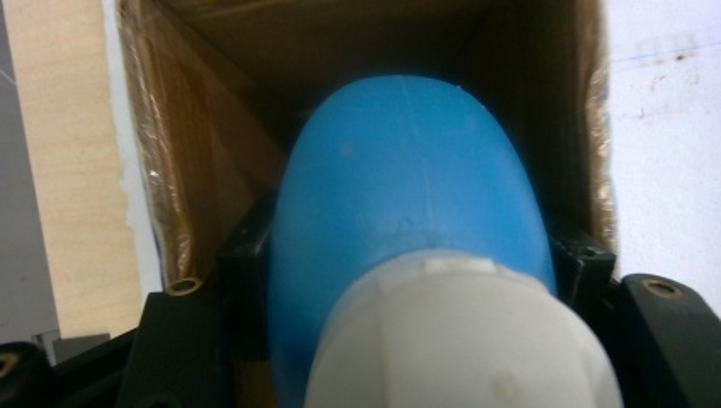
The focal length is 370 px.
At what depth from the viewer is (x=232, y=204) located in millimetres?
94

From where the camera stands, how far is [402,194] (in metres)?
0.073

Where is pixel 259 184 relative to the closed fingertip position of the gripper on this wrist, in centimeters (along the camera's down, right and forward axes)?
(-1.5, -4.7, 2.4)

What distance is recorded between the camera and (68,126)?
27.2 centimetres

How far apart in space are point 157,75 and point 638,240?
0.905 ft

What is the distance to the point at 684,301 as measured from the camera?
0.068 metres

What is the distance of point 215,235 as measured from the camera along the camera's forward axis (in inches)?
3.26

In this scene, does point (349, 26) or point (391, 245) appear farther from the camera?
point (349, 26)

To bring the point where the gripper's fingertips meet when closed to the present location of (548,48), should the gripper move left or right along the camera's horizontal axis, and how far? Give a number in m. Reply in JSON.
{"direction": "right", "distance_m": 0.035}

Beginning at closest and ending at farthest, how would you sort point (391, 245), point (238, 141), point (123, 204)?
point (391, 245) < point (238, 141) < point (123, 204)

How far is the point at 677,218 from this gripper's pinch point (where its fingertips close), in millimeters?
227

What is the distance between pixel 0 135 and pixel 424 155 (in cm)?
100.1

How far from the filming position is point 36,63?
10.70 inches

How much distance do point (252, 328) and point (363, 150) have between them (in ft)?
0.146

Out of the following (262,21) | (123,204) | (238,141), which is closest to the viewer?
(262,21)

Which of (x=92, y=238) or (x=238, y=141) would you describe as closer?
(x=238, y=141)

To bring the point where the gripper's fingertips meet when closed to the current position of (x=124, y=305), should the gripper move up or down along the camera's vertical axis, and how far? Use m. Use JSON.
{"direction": "down", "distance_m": 0.068}

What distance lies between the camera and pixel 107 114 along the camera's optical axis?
268 mm

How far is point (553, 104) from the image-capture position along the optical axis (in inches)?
3.51

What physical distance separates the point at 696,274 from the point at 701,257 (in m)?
0.011

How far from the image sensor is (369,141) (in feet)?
0.262

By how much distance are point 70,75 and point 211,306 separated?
0.978 feet

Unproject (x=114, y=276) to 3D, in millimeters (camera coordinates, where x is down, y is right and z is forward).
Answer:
(54, -184, 274)

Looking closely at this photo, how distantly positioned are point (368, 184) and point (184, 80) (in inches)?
2.29

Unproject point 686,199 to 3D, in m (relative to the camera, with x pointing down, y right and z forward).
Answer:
(-0.003, 0.207, 0.233)

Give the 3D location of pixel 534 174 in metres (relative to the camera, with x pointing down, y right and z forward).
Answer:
(-0.007, 0.041, 0.086)

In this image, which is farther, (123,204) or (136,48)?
(123,204)
